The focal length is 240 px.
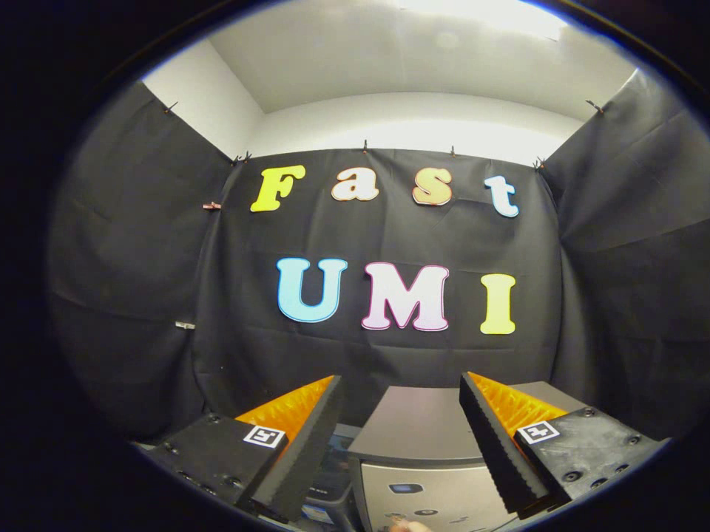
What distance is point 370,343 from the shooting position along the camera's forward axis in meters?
0.929

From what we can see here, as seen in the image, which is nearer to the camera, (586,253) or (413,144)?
(586,253)

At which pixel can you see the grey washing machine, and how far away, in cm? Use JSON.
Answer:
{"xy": [414, 425], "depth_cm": 31.0}

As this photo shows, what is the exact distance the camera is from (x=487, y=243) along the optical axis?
98.4cm

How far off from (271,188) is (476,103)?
192.6cm

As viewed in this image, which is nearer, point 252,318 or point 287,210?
point 252,318

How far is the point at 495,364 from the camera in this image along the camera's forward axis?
795 millimetres

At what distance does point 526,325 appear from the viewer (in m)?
0.810

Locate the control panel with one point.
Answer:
(425, 495)

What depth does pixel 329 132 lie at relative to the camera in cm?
162.2

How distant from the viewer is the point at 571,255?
0.761 m

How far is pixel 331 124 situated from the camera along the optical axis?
5.483 feet

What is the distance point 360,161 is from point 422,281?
33.79 inches

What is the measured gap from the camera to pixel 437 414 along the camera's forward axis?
0.342 metres

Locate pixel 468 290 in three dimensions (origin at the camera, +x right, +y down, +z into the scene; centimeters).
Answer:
(47.3, 11.8, 93.1)

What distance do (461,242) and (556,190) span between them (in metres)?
0.687

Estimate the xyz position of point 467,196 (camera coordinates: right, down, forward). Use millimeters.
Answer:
(553, -417, 1084)

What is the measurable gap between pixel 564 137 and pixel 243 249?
8.563 ft

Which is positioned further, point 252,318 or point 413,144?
point 413,144
